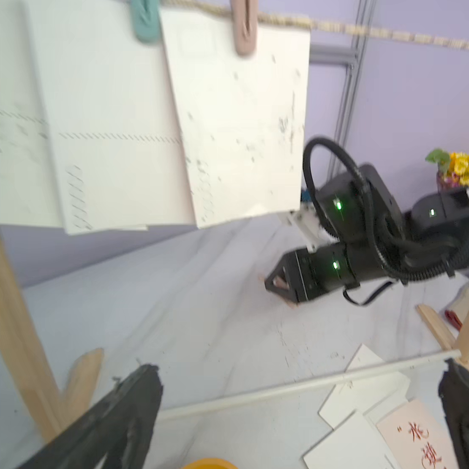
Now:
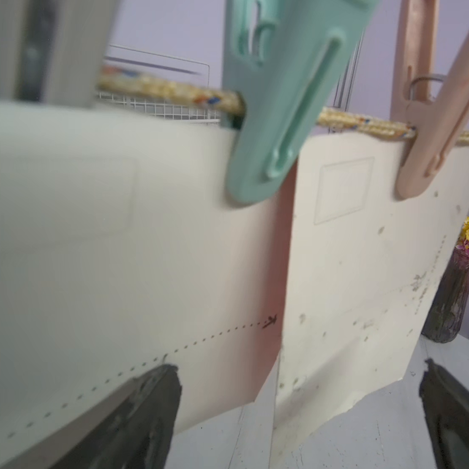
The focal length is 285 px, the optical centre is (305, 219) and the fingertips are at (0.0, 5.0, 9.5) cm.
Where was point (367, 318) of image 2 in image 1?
[248, 142]
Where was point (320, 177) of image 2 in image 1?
[179, 30]
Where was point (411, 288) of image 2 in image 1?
[279, 129]
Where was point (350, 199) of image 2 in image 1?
[205, 47]
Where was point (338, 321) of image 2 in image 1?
[221, 133]
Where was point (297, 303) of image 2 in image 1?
[183, 104]
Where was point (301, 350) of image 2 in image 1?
[196, 140]
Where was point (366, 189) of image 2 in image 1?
[214, 44]
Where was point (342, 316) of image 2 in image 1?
[224, 130]
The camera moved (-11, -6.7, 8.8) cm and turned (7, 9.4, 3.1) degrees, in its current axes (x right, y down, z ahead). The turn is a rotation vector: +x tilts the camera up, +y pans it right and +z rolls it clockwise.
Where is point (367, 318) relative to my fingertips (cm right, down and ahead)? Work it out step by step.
Match in image 1: (248, 142)
Lens distortion: small
Corrected for the turn = (248, 142) rotated by (-7, -9.4, -3.1) degrees = (196, 180)
Shift in x = 196 - 367 = -171 px
Pixels from centre = 196 - 305 = -109 px
Depth = (focal length * move right - pixels from centre * move ahead) / shift = (285 * (-11) - (-109) * 8.8) / (-171) = (-3135 - (-959.2)) / (-171) = -2175.8 / (-171) = 12.7 cm
Right of the camera ≈ 2.8 cm
Down from the camera ≈ 4.1 cm
From the fingertips = (right, down, depth) - fingertips = (2.8, 4.1, 12.7) - (0.0, 5.0, 9.5) = (2.8, -0.9, 3.2) cm
Is that point where the fingertips would close? no
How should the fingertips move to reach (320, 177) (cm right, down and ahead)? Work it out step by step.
Match in image 1: (179, 30)
Lens distortion: small
Corrected for the turn = (179, 30) rotated by (-7, -9.4, -3.1) degrees = (120, 71)
Shift in x = 120 - 320 = -200 px
Pixels from centre = 120 - 305 = -185 px
Depth = (focal length * move right - pixels from centre * move ahead) / shift = (285 * (-11) - (-185) * 8.8) / (-200) = (-3135 - (-1628)) / (-200) = -1507 / (-200) = 7.5 cm
Right of the camera = (x - centre x) * depth / focal length = (320 - 305) * 7.5 / 285 = 0.4 cm
Down from the camera = (y - centre y) * depth / focal length = (177 - 219) * 7.5 / 285 = -1.1 cm
From the fingertips = (right, down, depth) - fingertips = (0.4, -1.1, 7.5) - (0.0, 5.0, 9.5) = (0.4, -6.1, -2.0) cm
Is that point where the fingertips would close? no
